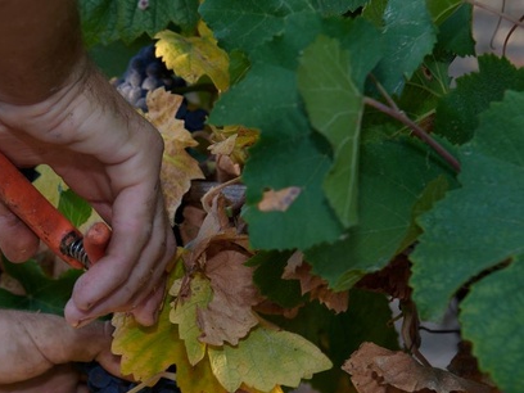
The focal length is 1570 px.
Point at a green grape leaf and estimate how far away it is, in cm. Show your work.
Location: (292, 131)
Opposite edges: (274, 249), (307, 13)
Apparent span = √((307 − 274)² + (249 − 13)²) = 238 px
True span ≈ 10.2 cm
Depth = focal length × true span / apparent span = 1570 × 10.2 / 238 = 67.3 cm
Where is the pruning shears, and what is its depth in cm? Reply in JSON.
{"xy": [37, 208], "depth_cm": 80.9}
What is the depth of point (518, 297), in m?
0.648
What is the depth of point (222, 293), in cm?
79.7
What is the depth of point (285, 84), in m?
0.675
